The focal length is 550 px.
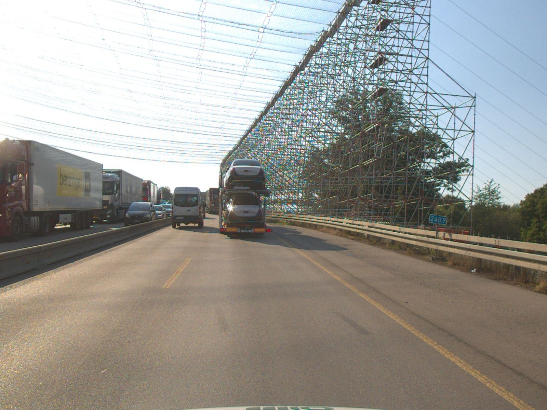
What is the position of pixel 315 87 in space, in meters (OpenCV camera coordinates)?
(3.85, -10.31, 50.91)

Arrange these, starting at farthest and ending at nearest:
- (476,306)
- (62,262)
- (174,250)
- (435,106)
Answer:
1. (435,106)
2. (174,250)
3. (62,262)
4. (476,306)

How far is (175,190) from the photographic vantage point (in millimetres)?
35375

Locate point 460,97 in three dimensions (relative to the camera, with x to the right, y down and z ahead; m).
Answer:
(11.29, -6.21, 33.54)

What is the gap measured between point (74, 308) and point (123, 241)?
51.0ft

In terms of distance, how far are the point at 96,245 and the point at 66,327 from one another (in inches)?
488

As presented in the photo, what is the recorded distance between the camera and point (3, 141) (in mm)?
20872

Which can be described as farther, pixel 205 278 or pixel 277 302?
pixel 205 278

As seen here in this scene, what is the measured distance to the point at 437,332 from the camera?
7179mm

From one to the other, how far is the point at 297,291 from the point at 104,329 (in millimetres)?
4362

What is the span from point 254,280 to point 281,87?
203 feet

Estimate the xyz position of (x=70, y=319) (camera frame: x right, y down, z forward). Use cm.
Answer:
(-277, 149, 748)

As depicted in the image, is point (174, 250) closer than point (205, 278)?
No

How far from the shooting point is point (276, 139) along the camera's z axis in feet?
242

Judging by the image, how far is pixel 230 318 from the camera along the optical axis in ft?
25.6

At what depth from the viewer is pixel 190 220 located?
35.3 metres

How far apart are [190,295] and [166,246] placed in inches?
446

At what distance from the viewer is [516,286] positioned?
11820 millimetres

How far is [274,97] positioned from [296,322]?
7092 cm

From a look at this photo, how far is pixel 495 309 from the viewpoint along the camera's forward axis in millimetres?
8886

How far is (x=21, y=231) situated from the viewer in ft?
71.9

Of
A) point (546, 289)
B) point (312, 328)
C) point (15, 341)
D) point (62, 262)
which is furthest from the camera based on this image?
point (62, 262)
